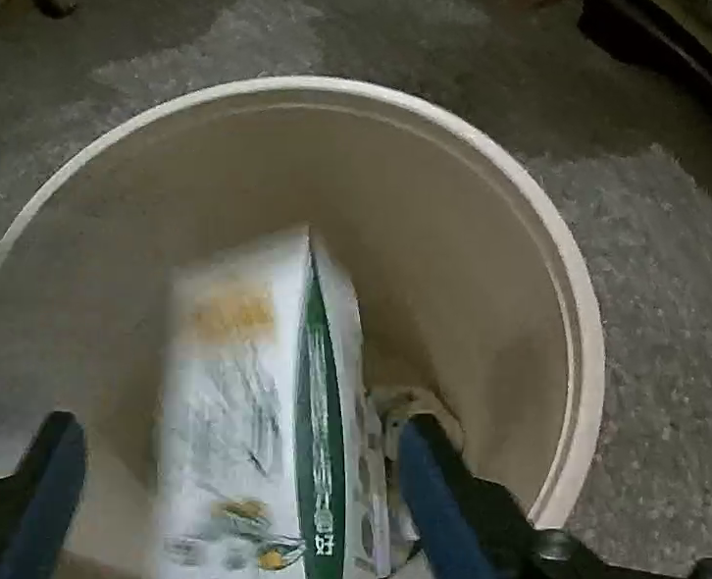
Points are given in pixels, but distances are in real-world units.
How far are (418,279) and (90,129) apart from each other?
61.8 centimetres

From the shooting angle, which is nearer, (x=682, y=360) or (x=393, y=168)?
(x=393, y=168)

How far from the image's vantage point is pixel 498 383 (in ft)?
1.091

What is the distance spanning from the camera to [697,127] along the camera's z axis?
746mm

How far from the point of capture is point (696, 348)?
60.6 centimetres

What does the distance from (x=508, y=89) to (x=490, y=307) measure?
1.867ft

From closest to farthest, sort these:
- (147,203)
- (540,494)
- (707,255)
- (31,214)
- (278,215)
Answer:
(540,494) < (31,214) < (147,203) < (278,215) < (707,255)

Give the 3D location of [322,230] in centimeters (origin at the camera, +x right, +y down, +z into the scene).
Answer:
(-2.0, -3.6, 36.4)

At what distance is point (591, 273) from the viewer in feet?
2.145

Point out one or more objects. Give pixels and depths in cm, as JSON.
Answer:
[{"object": "bin", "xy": [571, 281], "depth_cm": 23.0}]

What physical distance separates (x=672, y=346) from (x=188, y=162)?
1.825ft

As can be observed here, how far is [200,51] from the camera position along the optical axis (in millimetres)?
846

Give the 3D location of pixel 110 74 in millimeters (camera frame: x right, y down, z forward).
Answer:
(-367, -334, 831)

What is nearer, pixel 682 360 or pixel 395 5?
pixel 682 360

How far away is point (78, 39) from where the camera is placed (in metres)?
0.878

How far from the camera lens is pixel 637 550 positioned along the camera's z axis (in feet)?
1.687

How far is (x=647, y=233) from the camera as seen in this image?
0.674 meters

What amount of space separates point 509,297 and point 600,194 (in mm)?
490
